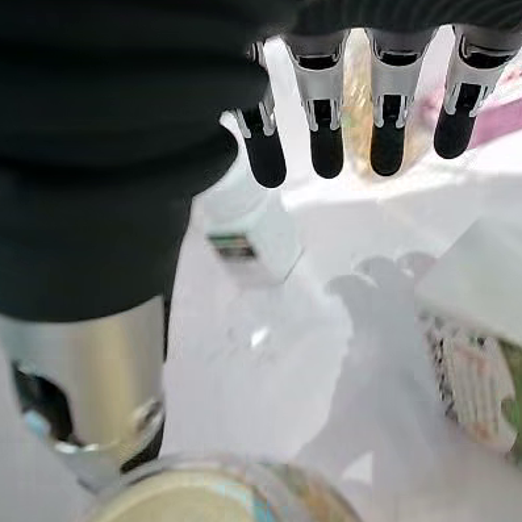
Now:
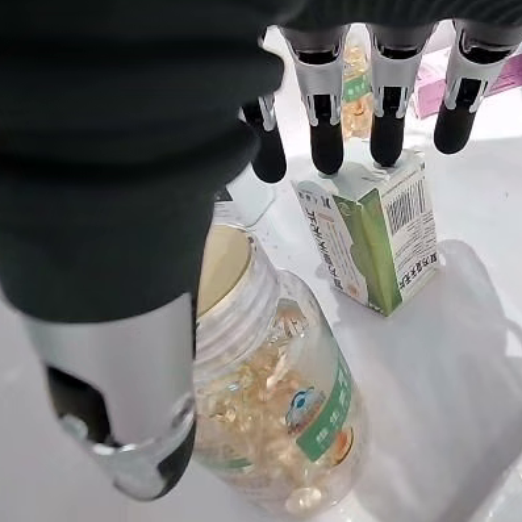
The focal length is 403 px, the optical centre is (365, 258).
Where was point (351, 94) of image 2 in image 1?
hidden
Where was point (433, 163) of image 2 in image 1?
[478, 208]
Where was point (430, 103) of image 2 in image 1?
hidden
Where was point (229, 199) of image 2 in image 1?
[250, 259]
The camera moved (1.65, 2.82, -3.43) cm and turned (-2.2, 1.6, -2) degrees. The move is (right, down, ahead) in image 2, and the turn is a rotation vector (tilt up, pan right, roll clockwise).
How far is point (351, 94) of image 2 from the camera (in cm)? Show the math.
Match in image 1: hidden, so can't triangulate
Depth by eye ≈ 33.3 cm
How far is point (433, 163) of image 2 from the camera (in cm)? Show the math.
Match in image 1: (478, 208)
Lens distortion: small
Corrected for the turn = (478, 208) rotated by (2.2, -1.6, 2) degrees = (468, 196)
Parallax in x = 468 − 433 = 35 px
Pixels from centre = 468 − 365 = 103 px
Depth = (focal length × move right − pixels from centre × move ahead) / parallax = (403 × 1.65 − 103 × (-3.43)) / 35 = (664.95 − (-353.29)) / 35 = 1018.24 / 35 = 29.1 cm
